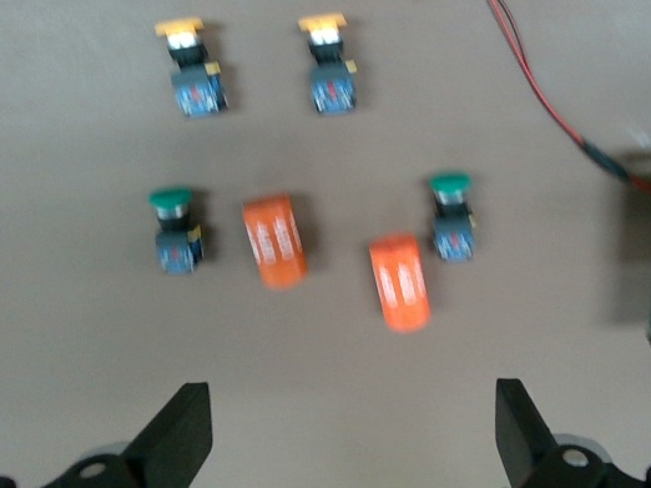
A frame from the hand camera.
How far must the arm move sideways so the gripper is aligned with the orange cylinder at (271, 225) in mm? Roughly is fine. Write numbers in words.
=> Left ninety-six millimetres.
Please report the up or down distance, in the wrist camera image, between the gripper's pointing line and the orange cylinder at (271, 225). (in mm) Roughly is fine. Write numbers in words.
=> Up twenty-three millimetres.
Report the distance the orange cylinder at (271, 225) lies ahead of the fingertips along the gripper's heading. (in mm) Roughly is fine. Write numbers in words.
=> Two hundred eighty-one millimetres.
